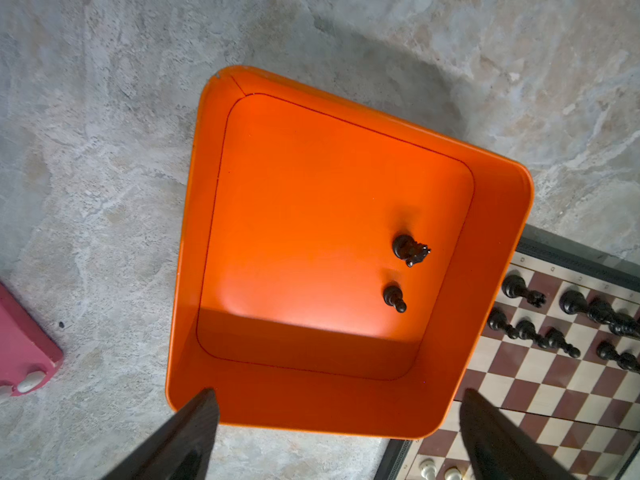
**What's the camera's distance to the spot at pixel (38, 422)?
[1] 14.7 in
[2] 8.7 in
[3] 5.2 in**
[2] 8.7 in

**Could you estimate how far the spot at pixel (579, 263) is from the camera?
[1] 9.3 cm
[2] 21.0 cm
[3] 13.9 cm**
[2] 21.0 cm

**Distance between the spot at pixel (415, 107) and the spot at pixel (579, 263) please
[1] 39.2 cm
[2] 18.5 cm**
[2] 18.5 cm

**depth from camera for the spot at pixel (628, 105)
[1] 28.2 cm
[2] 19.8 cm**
[2] 19.8 cm

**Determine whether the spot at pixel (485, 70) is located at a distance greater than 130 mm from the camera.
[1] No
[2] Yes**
[2] Yes

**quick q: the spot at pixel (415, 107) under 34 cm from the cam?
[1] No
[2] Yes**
[2] Yes

